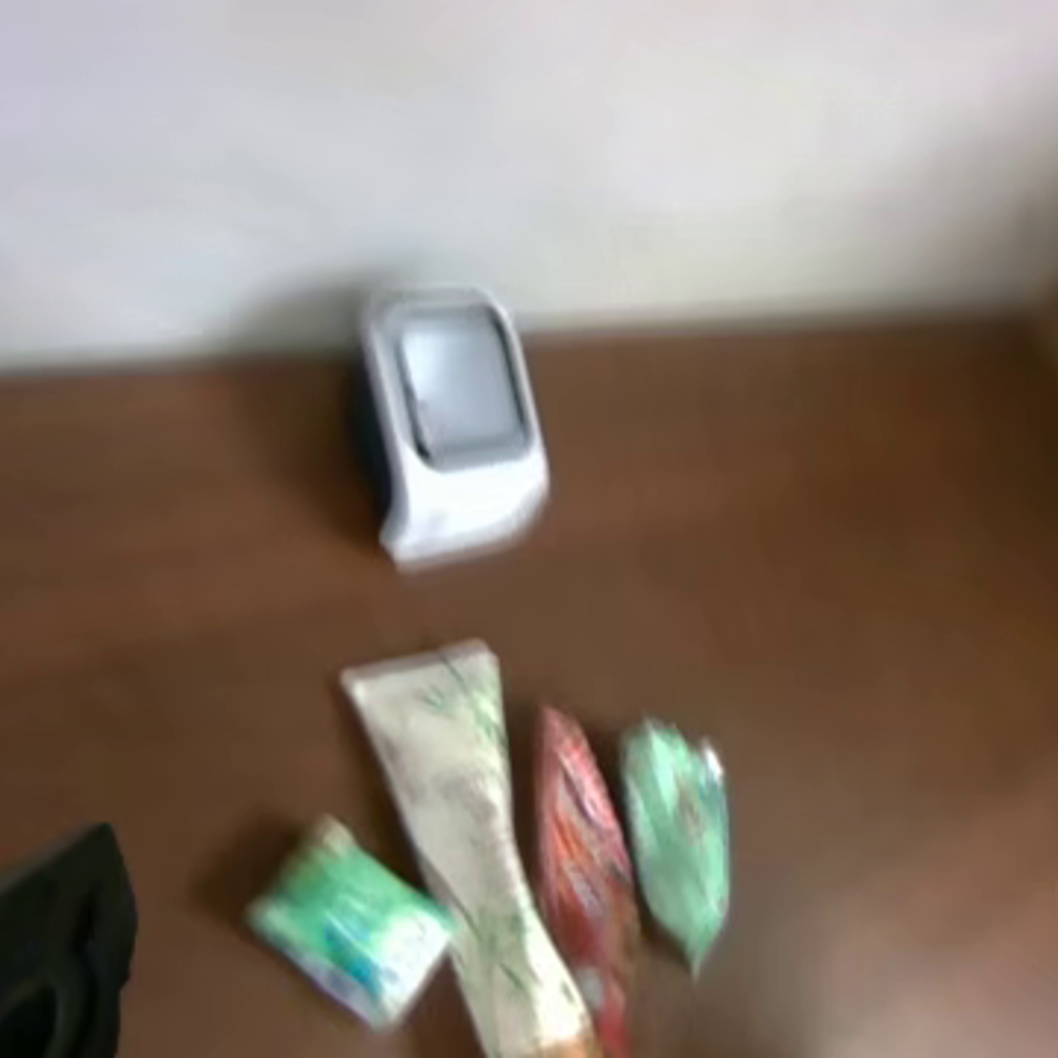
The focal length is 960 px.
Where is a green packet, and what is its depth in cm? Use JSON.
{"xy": [342, 915], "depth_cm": 40.2}
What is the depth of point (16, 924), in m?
0.079
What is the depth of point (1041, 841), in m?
0.695
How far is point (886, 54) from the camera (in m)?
0.536
